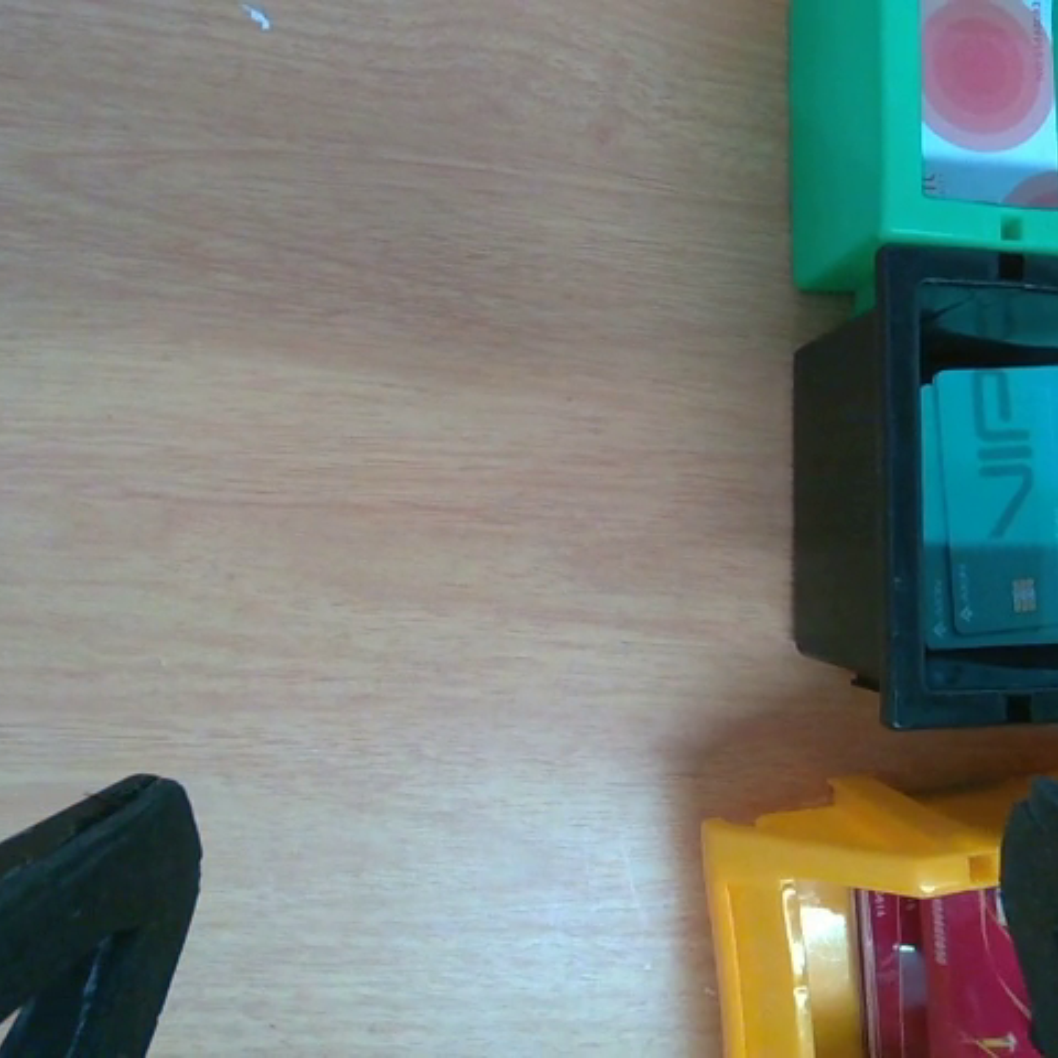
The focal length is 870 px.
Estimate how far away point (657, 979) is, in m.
0.28
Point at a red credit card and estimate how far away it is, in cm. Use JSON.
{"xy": [979, 1003], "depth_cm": 26.0}
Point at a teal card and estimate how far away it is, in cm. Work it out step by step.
Position in the image: (1012, 439)
Edges: (1007, 368), (1026, 626)
Span in pixels = sqrt((1026 - 1007)**2 + (626 - 368)**2) = 259 px
Real span ~ 8.5 cm
Depth = focal length * real span / span in pixels = 870 * 8.5 / 259 = 28.6 cm
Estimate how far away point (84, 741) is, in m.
0.25
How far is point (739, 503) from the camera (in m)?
0.28
